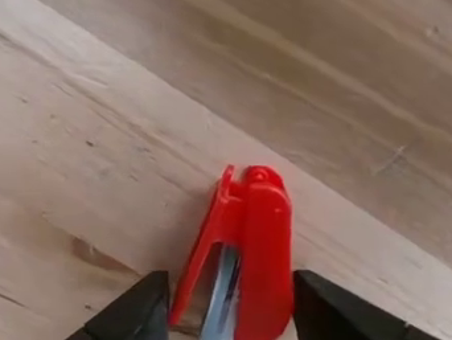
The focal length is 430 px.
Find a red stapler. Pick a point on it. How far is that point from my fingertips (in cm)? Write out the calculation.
Where the fingertips would meet: pixel (236, 287), depth ≈ 10.9 cm
Red stapler: pixel (249, 214), depth ≈ 9.6 cm
Ahead = object depth - fingertip depth = 9.6 - 10.9 = -1.3 cm
Right of the fingertips ≈ 0.2 cm
Down from the fingertips ≈ -1.9 cm
Total distance = √(ahead² + right² + down²) = √((-1.3)² + 0.2² + (-1.9)²) = 2.3 cm
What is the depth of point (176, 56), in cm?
9.0
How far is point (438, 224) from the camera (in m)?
0.10
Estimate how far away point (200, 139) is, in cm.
9.6
